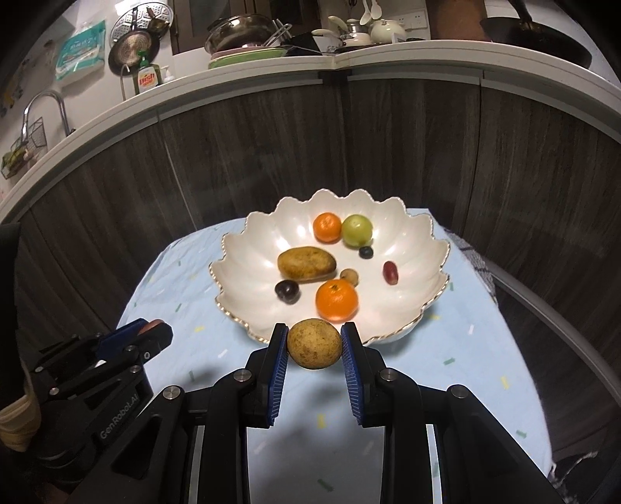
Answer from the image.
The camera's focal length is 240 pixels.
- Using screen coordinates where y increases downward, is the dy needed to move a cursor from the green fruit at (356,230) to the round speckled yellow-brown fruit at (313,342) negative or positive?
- positive
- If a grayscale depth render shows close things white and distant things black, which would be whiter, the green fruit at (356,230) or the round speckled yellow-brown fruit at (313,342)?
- the round speckled yellow-brown fruit
